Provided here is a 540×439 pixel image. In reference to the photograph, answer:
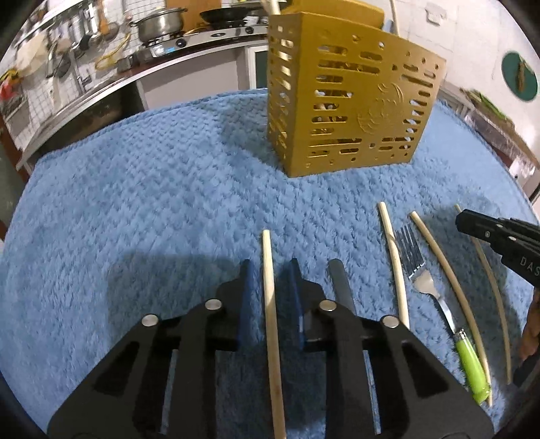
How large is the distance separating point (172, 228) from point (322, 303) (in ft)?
0.381

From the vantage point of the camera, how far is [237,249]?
0.438 ft

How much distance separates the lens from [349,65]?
102 millimetres

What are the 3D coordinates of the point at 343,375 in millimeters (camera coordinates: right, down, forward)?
(21, 46, 43)

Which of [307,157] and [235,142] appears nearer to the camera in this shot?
[307,157]

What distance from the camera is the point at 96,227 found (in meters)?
0.141

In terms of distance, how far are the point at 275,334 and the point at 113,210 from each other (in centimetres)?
17.1

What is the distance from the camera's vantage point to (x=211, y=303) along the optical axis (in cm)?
7.6

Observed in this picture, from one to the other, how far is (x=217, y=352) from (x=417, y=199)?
202 millimetres

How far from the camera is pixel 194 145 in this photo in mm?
203

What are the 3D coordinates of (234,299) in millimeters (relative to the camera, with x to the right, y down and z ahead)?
(-15, 35, 83)

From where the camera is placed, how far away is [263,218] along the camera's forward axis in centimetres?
14.8

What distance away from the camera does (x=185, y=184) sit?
0.552ft

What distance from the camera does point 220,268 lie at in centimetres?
12.5

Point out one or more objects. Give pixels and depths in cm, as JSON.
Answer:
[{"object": "fork", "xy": [419, 270], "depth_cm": 12.0}, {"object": "pale chopstick", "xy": [268, 287], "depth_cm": 11.5}]

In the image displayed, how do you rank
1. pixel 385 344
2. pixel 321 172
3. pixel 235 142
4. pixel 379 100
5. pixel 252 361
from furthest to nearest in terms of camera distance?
pixel 235 142
pixel 321 172
pixel 379 100
pixel 252 361
pixel 385 344

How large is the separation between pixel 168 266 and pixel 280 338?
84mm

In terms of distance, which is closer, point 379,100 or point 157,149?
point 379,100
